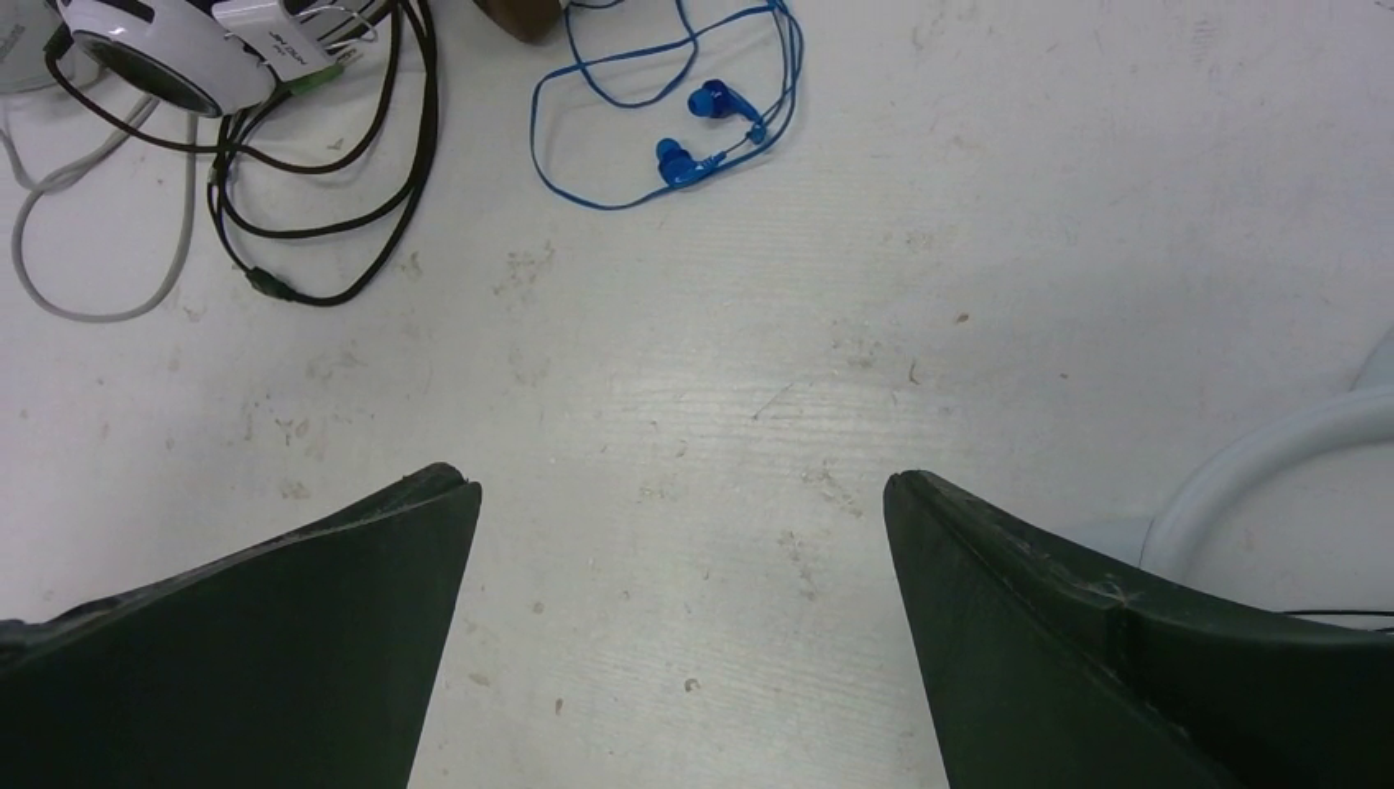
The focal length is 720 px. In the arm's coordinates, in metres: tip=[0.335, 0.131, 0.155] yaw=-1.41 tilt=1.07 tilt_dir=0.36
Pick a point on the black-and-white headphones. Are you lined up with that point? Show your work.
Black-and-white headphones: pixel (165, 58)
Going straight down, the gripper lands at: (806, 494)
Error right in the image ≈ -0.297 m
Error up in the image ≈ 0.211 m
Image right, in the arm's axes = (cos(yaw), sin(yaw)) = (cos(-1.41), sin(-1.41)) = (0.160, -0.987)
Image up, in the arm's axes = (-sin(yaw), cos(yaw)) = (0.987, 0.160)
Move = error right * image right + error up * image up = -0.297 * (0.160, -0.987) + 0.211 * (0.987, 0.160) = (0.161, 0.327) m
Target = tip + move = (0.335, 0.131) + (0.161, 0.327) = (0.496, 0.458) m
Length of the move = sqrt(0.161^2 + 0.327^2) = 0.364 m
Lined up (within 0.02 m)? 0.364 >= 0.02, so no
